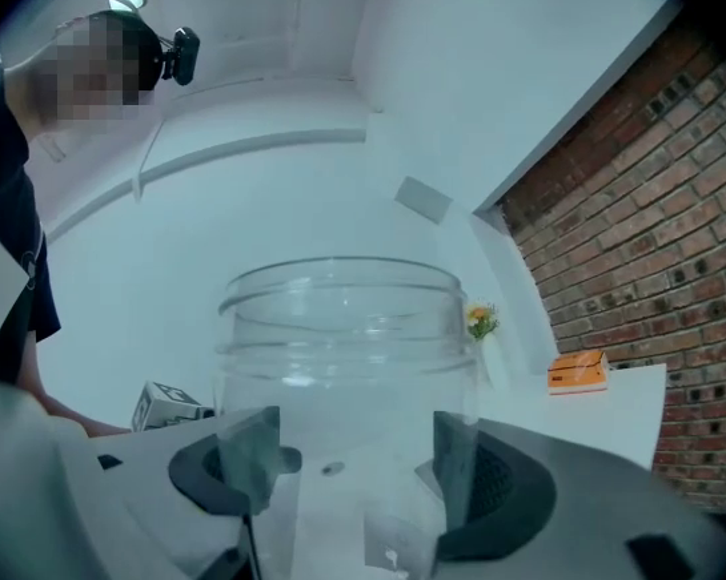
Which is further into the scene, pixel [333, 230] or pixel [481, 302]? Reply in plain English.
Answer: Comparing pixel [333, 230] with pixel [481, 302], the object at greater depth is pixel [333, 230].
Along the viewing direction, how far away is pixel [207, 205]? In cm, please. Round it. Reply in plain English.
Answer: The scene depth at pixel [207, 205] is 68 cm.
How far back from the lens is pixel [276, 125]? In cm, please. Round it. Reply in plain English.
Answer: Along the camera's viewing axis, pixel [276, 125] is 85 cm out.
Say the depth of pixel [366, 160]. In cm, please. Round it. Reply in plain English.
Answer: The camera sees pixel [366, 160] at a depth of 95 cm.
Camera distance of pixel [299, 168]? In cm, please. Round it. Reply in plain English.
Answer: The depth of pixel [299, 168] is 85 cm.
